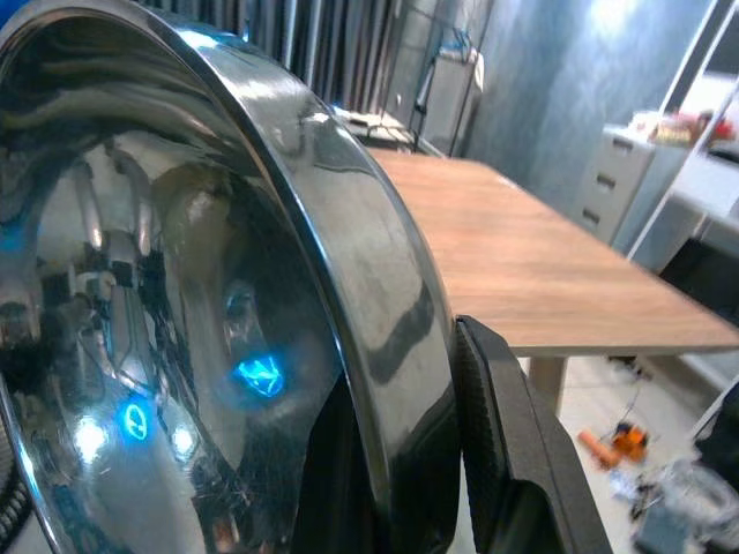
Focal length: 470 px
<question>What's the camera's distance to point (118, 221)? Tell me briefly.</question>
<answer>About 6.0 inches.</answer>
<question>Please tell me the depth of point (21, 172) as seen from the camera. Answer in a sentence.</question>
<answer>Its depth is about 5.6 inches.</answer>
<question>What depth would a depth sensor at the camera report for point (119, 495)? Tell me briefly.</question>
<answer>Approximately 6.5 inches.</answer>
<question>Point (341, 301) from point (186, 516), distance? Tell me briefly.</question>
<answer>About 5.6 inches apart.</answer>
